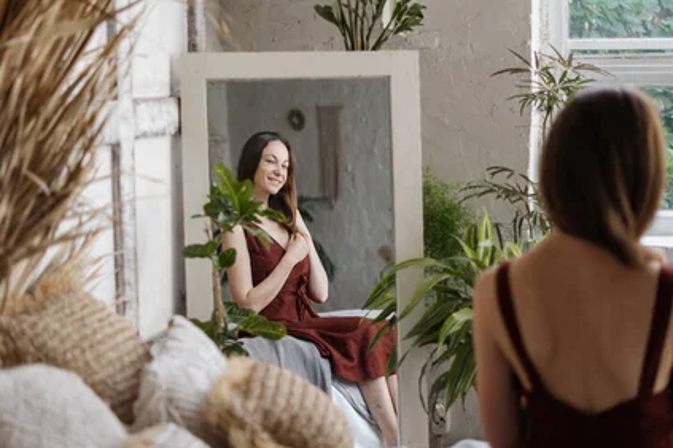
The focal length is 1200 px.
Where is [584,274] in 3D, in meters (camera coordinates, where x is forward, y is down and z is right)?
(2.02, 0.08, 0.41)

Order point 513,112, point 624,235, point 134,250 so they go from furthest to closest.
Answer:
point 513,112 > point 134,250 > point 624,235

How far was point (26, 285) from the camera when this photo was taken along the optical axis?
7.44 ft

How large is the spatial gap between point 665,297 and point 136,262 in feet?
5.61

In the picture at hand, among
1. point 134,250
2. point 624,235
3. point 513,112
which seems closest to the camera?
point 624,235

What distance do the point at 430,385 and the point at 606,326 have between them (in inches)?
82.4

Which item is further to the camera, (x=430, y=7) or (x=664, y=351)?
(x=430, y=7)

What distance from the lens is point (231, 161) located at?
374 cm

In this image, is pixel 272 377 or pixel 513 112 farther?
pixel 513 112

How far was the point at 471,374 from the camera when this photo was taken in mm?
3601

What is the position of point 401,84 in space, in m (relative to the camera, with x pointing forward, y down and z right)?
(3.74, -0.43, 0.20)

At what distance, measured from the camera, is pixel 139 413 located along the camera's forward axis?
2.16 m

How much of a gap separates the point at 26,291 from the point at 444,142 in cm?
210

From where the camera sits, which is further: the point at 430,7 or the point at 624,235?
the point at 430,7

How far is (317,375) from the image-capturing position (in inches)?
145

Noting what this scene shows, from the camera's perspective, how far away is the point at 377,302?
3.79 metres

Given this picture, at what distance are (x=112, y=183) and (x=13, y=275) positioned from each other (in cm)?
94

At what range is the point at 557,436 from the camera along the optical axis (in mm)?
2094

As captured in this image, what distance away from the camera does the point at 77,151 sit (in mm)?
2294

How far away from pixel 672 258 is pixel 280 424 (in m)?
2.37

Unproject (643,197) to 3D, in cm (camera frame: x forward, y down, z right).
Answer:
(197, -4, 50)

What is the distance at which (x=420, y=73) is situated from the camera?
164 inches

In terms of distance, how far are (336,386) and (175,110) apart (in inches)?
39.1
